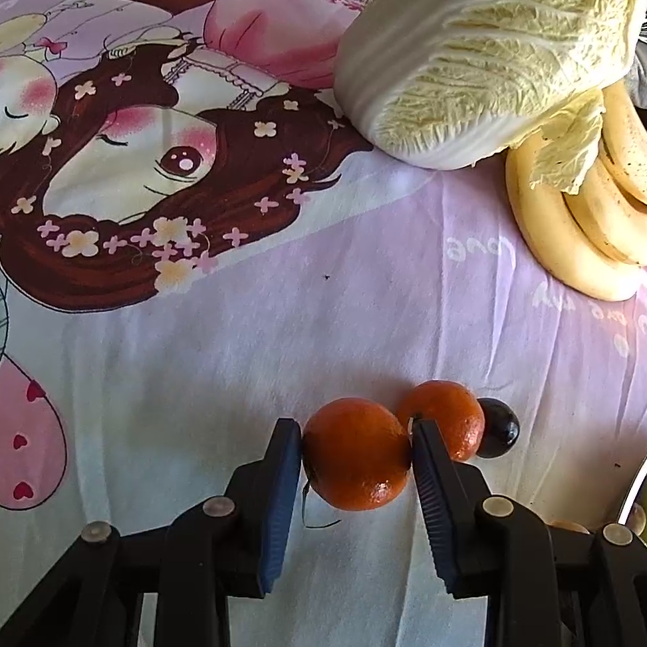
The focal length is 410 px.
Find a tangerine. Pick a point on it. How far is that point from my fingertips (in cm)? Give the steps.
Where the fingertips would meet: pixel (352, 433), depth ~ 13.1 cm
Tangerine: pixel (356, 447), depth ~ 11.4 cm
Ahead = object depth - fingertip depth = 11.4 - 13.1 = -1.7 cm
Right of the fingertips ~ 0.1 cm
Down from the fingertips ~ 0.0 cm
Total distance = sqrt(ahead**2 + right**2 + down**2) = sqrt((-1.7)**2 + 0.1**2 + 0.0**2) = 1.7 cm
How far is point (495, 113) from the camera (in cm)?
15.9
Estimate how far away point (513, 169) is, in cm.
21.5
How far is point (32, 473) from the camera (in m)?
0.110
